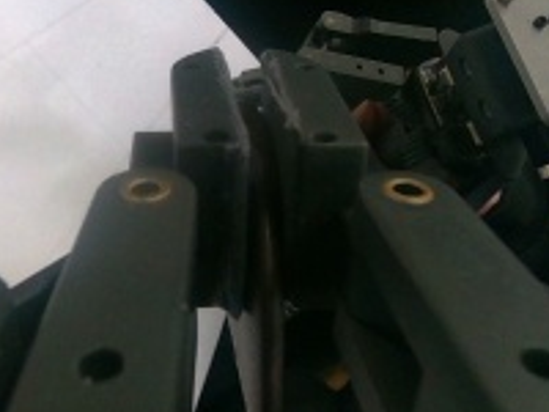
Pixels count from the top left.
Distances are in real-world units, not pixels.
d(point (122, 61), point (374, 4))	33.9 in
camera-nearest of point (374, 4) and point (355, 248)	point (355, 248)
point (122, 61) compared to point (1, 223), nearer	point (1, 223)
Distance (point (355, 248), point (1, 223))	9.0 in
point (528, 119) depth from viewpoint	9.8 in
point (1, 53) depth	12.2 in
